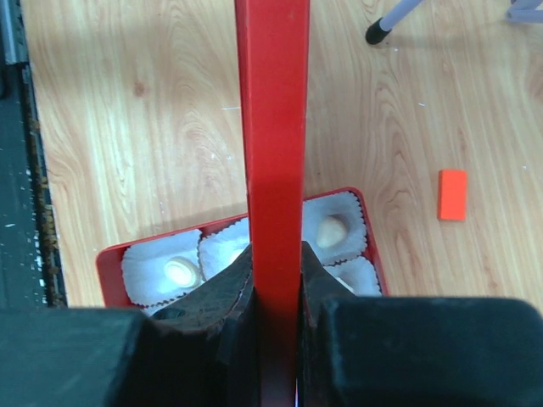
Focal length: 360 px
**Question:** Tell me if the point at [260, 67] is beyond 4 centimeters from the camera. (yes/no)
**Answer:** Yes.

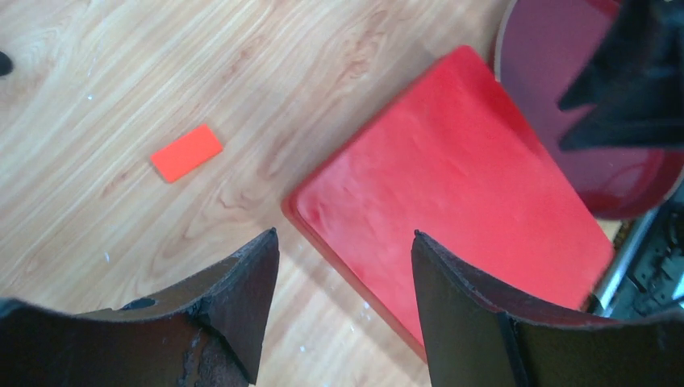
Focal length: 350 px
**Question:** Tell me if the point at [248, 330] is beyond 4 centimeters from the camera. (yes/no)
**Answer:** Yes.

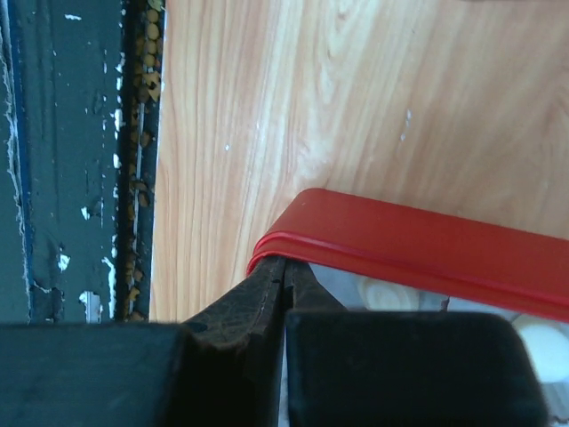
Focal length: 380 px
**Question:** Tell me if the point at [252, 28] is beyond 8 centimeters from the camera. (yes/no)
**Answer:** Yes.

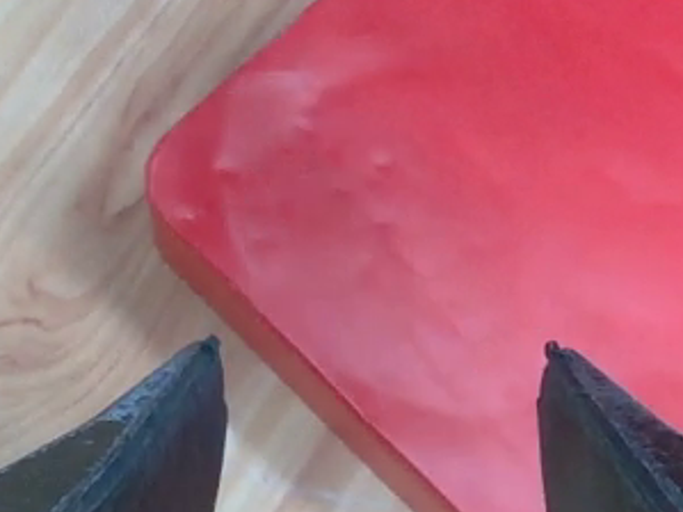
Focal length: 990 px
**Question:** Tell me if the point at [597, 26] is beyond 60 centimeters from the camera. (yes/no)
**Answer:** No.

